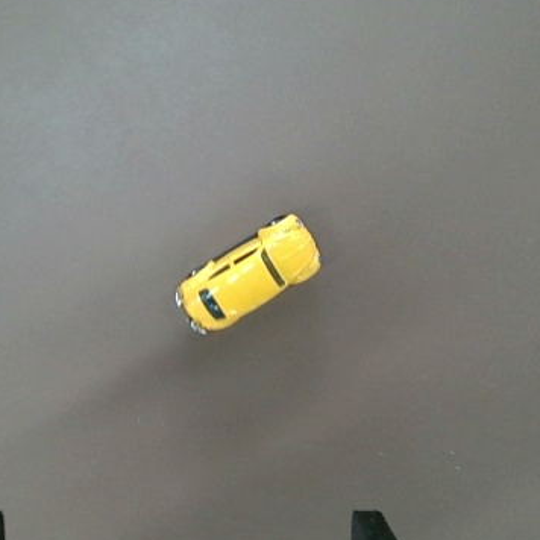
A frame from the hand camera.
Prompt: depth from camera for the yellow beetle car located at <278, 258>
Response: The depth is 0.421 metres.

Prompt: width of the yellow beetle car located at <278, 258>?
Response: I'd put it at 0.046 metres.

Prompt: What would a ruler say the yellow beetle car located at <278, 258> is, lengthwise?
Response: Somewhere around 0.108 metres.

